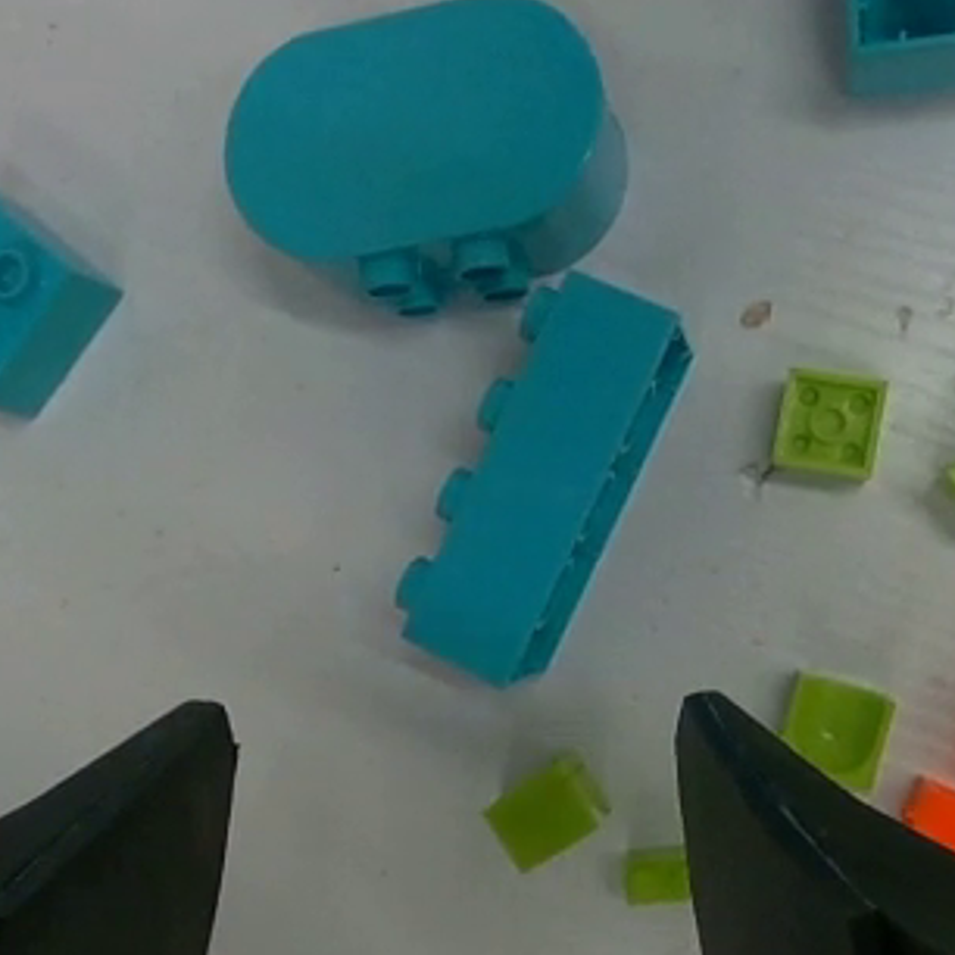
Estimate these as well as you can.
<question>Between the lime-green brick @ 834,725 and the image centre, which has the smaller pixel x-coordinate, the centre or the object?
(a) the centre (b) the object</question>
<answer>a</answer>
<question>In a list sorted by decreasing x-coordinate, would an object exactly at the image centre come after or before the tiny green brick @ 834,413?
(a) after (b) before</question>
<answer>a</answer>
